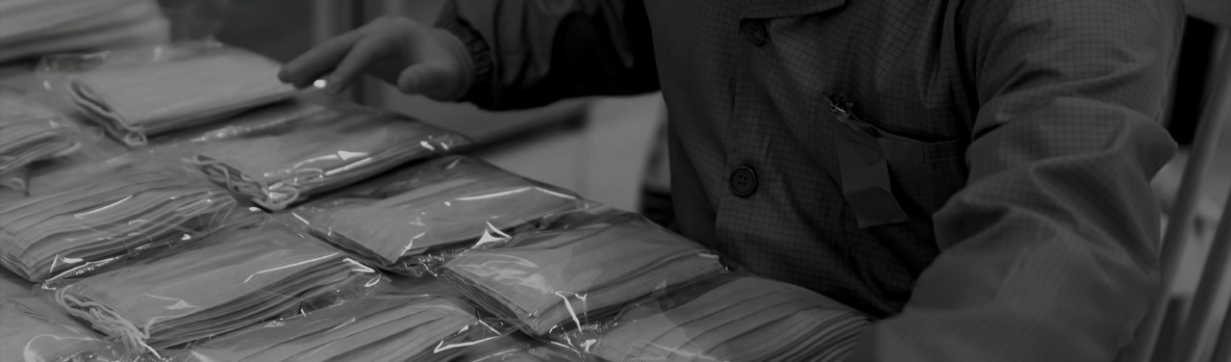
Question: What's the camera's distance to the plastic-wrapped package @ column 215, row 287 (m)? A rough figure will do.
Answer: 1.2

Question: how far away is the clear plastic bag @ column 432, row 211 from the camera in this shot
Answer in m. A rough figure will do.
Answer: 1.3

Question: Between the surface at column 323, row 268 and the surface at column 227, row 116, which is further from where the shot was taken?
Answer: surface at column 227, row 116

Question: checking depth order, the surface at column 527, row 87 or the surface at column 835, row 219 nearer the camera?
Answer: surface at column 835, row 219

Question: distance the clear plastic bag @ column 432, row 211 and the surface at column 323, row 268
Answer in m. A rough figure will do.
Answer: 0.1

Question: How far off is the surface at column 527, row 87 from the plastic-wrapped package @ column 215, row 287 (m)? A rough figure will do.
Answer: 0.4

